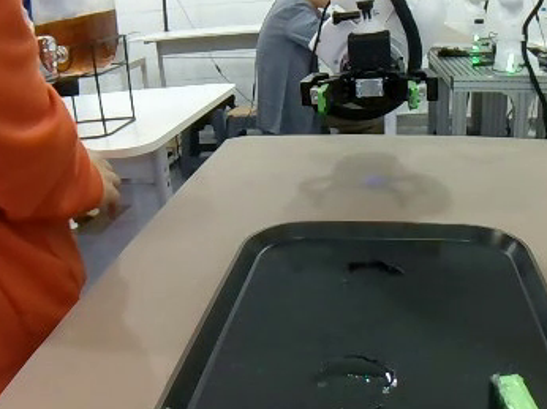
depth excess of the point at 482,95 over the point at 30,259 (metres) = 2.14
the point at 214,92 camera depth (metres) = 1.31
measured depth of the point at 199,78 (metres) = 4.12
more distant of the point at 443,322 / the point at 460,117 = point at 460,117
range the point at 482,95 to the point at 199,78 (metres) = 2.20
